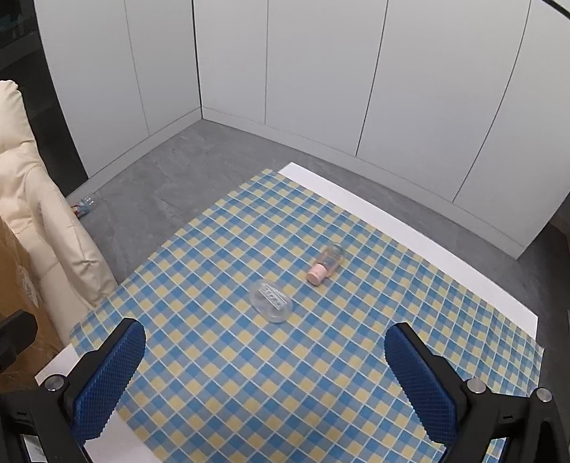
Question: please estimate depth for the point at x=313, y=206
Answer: 45 cm

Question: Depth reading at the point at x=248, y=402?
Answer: 26 cm

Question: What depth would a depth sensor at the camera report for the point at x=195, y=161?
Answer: 125 cm

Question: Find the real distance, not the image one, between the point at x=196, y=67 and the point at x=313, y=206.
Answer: 126 cm

